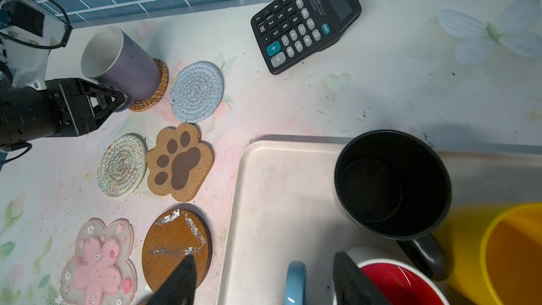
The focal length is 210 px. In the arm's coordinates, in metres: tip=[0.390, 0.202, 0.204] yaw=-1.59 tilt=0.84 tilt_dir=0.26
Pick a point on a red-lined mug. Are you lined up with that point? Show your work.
Red-lined mug: at (412, 293)
Going straight down, the gripper lands at: (305, 236)
Error right in the image ≈ 0.104 m
Error up in the image ≈ -0.049 m
Image right, in the arm's axes = (cos(yaw), sin(yaw)) = (cos(-1.59), sin(-1.59)) = (-0.019, -1.000)
Image up, in the arm's axes = (-sin(yaw), cos(yaw)) = (1.000, -0.019)
Move = error right × image right + error up × image up = 0.104 × (-0.019, -1.000) + (-0.049) × (1.000, -0.019) = (-0.051, -0.103) m
New position = tip + move = (0.390, 0.202) + (-0.051, -0.103) = (0.339, 0.099) m
Length of the move = √((-0.051)² + (-0.103)²) = 0.115 m
Lined up (within 0.02 m)? 0.115 ≥ 0.02, so no
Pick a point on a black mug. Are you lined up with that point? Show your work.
Black mug: at (392, 178)
Going straight down, the gripper lands at: (305, 236)
Error right in the image ≈ 0.105 m
Error up in the image ≈ 0.060 m
Image right, in the arm's axes = (cos(yaw), sin(yaw)) = (cos(-1.59), sin(-1.59)) = (-0.019, -1.000)
Image up, in the arm's axes = (-sin(yaw), cos(yaw)) = (1.000, -0.019)
Move = error right × image right + error up × image up = 0.105 × (-0.019, -1.000) + 0.060 × (1.000, -0.019) = (0.058, -0.106) m
New position = tip + move = (0.390, 0.202) + (0.058, -0.106) = (0.448, 0.096) m
Length of the move = √(0.058² + (-0.106)²) = 0.121 m
Lined up (within 0.02 m)? 0.121 ≥ 0.02, so no
